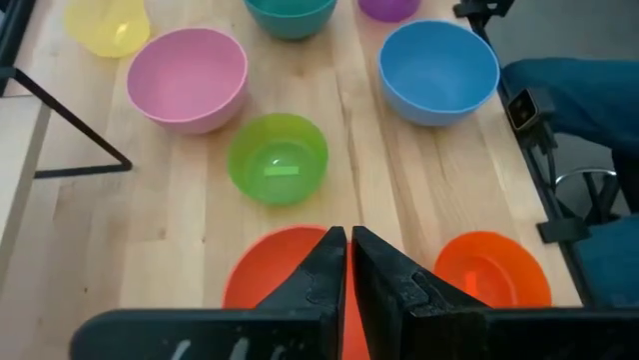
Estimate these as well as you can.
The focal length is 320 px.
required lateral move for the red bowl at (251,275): left
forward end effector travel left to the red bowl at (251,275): 0.18 m
